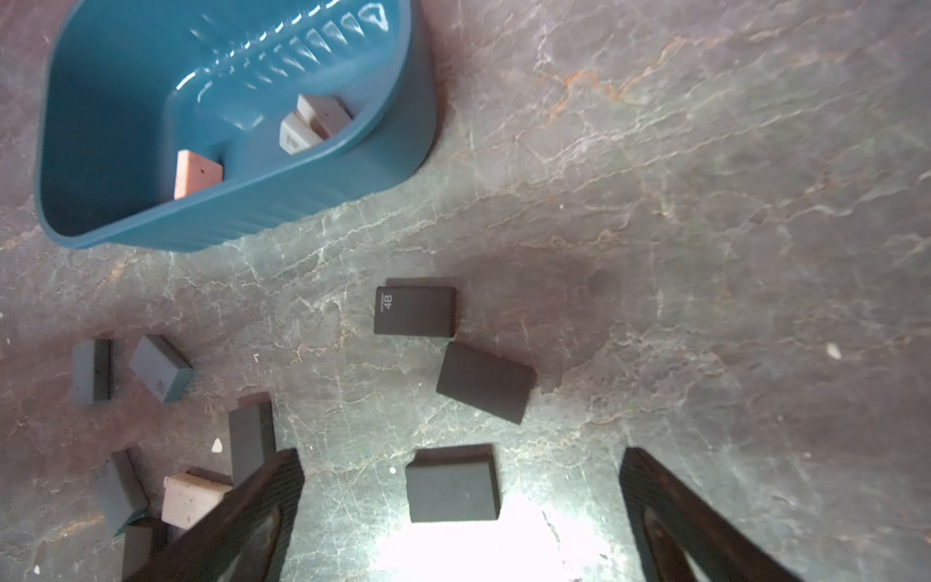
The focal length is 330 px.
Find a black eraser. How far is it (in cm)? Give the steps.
Position in the image: (451, 486)
Edges: (407, 491), (497, 486)
Span in pixels = √((497 − 407)² + (491 − 486)²) = 90 px
Actual span ≈ 4.6 cm
Distance from the camera = focal length × actual span ÷ span in pixels = 330 × 4.6 ÷ 90 = 16.9 cm
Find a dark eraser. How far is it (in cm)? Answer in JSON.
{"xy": [412, 310], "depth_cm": 17.6}
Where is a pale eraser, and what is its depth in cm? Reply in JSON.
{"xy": [199, 174], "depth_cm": 22.0}
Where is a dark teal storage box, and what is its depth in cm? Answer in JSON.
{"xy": [172, 75], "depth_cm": 25.0}
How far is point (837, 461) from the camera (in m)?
0.127
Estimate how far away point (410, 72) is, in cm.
13.7
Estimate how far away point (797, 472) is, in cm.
13.0
